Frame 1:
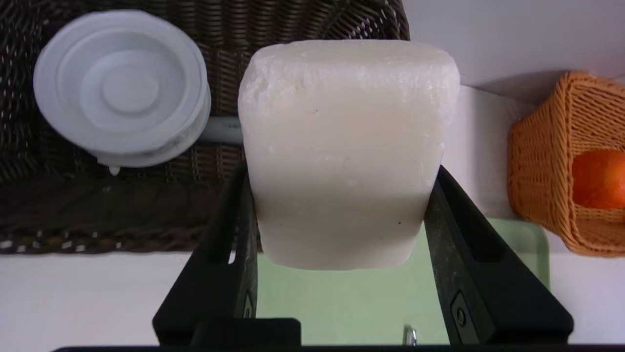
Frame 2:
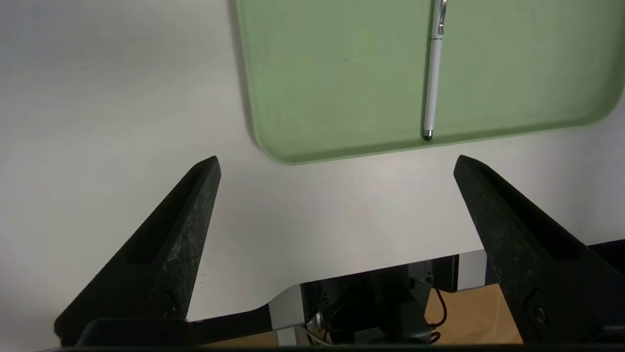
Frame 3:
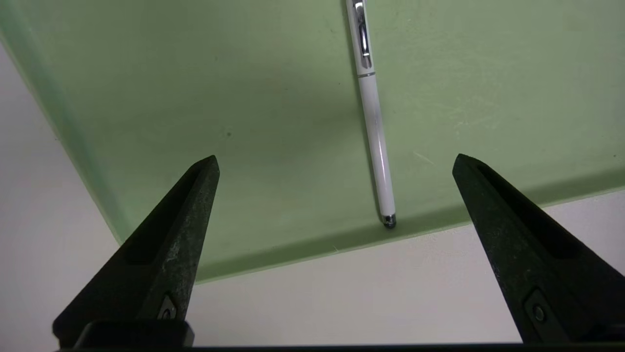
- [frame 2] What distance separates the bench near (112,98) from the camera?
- 25.9 cm
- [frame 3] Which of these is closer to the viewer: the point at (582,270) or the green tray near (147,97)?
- the point at (582,270)
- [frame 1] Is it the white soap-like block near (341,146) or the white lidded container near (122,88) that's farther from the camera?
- the white lidded container
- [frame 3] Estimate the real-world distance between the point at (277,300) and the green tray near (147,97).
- 15.8 cm
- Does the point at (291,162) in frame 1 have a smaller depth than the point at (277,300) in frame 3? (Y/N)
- Y
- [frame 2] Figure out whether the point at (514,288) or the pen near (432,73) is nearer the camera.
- the point at (514,288)
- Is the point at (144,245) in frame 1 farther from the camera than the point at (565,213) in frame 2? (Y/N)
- N
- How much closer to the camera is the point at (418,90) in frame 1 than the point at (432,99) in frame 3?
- 9.6 cm
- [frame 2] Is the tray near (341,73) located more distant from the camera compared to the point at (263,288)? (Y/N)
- N
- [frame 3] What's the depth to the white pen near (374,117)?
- 17.2 cm
